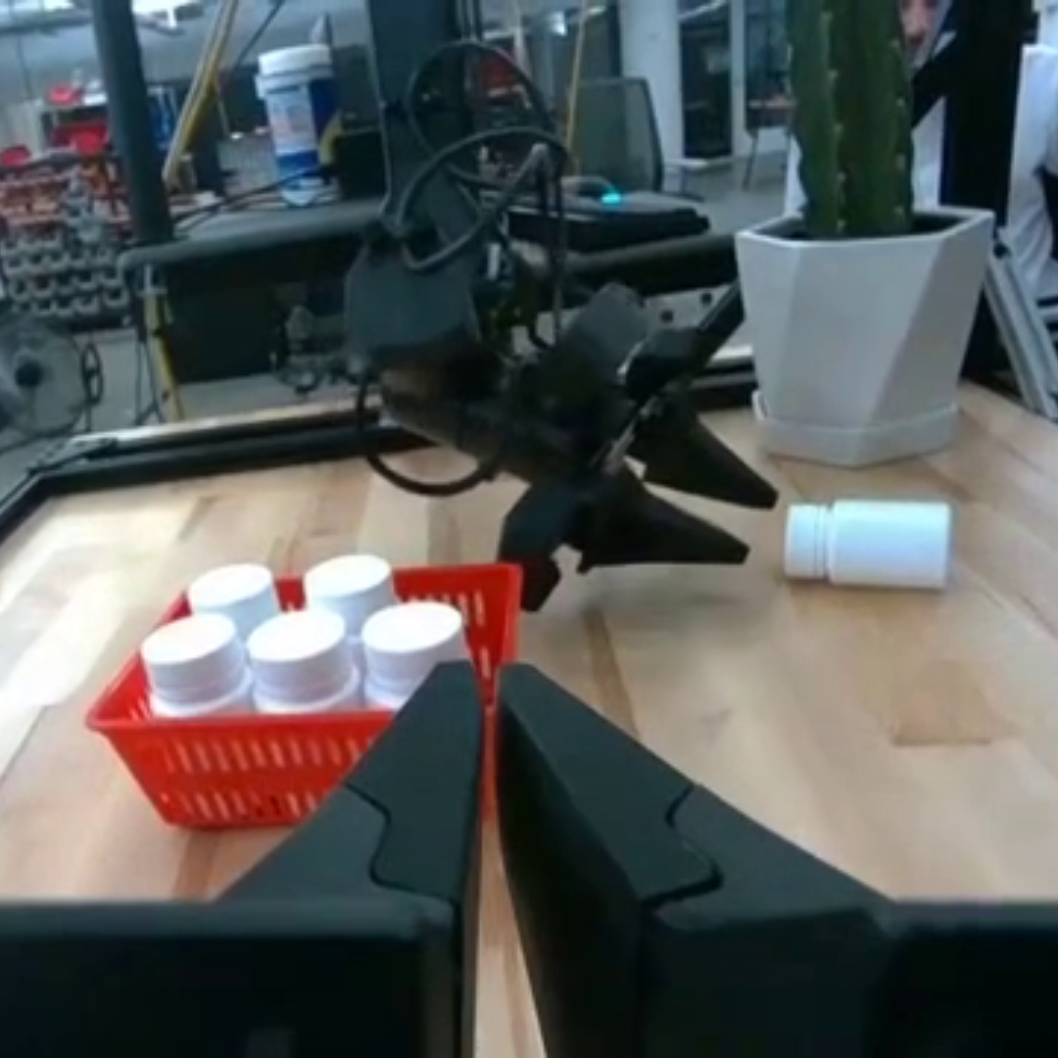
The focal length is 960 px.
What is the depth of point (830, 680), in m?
0.38
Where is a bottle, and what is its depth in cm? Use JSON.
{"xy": [871, 545], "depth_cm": 42.4}
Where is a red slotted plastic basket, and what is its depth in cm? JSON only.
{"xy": [230, 768], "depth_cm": 33.4}
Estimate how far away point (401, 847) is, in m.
0.06
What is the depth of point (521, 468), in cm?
42.9
